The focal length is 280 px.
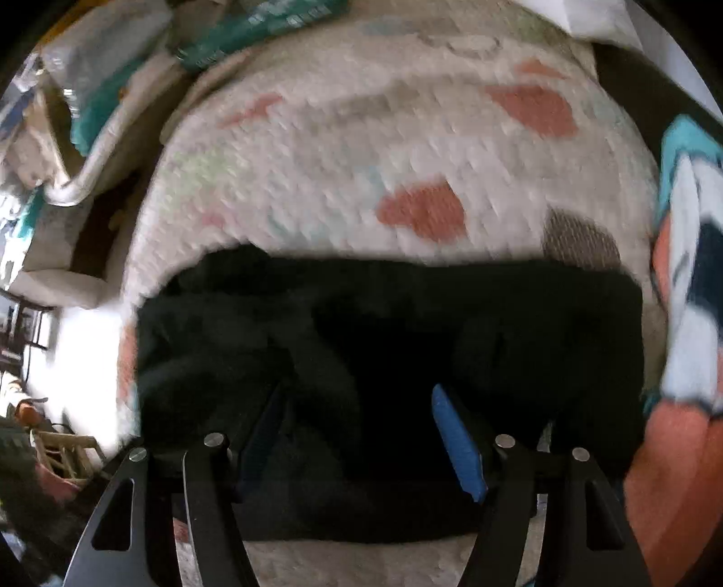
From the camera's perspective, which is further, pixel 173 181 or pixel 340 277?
pixel 173 181

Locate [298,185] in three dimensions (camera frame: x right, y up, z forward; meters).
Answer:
(-0.055, 0.095, 0.225)

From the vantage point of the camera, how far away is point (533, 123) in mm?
184

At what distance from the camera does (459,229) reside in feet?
0.598

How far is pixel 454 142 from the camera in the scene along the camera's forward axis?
204 mm

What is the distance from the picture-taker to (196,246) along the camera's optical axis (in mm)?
227

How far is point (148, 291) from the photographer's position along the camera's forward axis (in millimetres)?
226

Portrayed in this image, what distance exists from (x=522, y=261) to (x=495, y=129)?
14.0 centimetres

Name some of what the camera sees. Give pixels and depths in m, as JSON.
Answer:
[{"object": "bedspread", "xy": [362, 158], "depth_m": 0.220}, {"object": "pants", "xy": [384, 339], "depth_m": 0.142}]

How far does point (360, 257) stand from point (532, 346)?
0.123 metres

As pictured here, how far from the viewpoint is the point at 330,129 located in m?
0.238

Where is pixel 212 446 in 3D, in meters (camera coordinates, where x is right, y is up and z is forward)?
(-0.044, -0.044, 0.064)

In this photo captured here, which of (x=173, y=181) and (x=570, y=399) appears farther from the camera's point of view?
(x=173, y=181)

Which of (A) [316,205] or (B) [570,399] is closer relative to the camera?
(B) [570,399]

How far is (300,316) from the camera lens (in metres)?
0.155

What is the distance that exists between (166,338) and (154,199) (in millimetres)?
229

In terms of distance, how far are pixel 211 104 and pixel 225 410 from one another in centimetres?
45.1

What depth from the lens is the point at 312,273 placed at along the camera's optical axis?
179mm
